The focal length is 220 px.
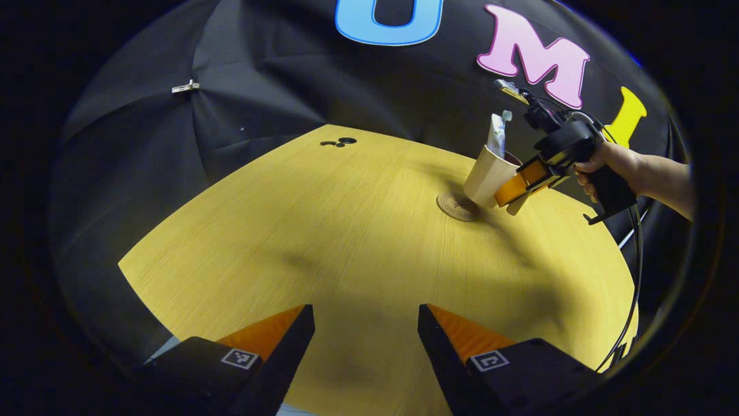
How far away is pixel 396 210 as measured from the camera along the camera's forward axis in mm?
368

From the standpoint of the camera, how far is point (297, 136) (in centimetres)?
67.6

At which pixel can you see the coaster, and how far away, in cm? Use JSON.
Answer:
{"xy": [456, 206], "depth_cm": 40.3}

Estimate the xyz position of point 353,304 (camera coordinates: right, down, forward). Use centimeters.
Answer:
(-1.7, 11.8, 21.3)

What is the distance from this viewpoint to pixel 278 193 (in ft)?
1.18

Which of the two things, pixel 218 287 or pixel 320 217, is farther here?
pixel 320 217

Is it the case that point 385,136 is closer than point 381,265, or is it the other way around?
point 381,265

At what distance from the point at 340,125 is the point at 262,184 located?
1.399ft

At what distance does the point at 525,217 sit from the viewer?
1.327ft

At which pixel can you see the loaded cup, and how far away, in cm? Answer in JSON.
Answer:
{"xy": [488, 176], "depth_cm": 31.5}

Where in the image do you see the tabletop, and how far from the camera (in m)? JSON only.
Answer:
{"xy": [342, 236], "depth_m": 0.298}

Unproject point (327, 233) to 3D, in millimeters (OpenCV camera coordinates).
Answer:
(-59, 41, 298)

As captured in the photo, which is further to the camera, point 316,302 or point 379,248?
point 379,248

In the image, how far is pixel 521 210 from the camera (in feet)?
1.41

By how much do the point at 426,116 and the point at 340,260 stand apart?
0.55 metres

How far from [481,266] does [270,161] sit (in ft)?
1.58

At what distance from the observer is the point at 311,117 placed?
652 mm

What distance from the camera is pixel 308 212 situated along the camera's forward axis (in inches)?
12.94

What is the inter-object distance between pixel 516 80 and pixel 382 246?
0.60 m

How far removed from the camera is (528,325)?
0.621 ft
